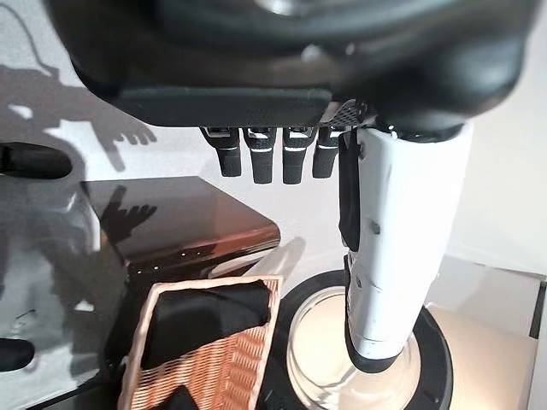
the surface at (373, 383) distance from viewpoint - 516 mm.
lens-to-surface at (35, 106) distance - 507 mm.
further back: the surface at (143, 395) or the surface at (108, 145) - The surface at (108, 145).
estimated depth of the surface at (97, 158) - 590 mm.
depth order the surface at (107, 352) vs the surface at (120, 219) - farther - The surface at (107, 352).
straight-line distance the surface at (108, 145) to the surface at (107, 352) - 473 mm.
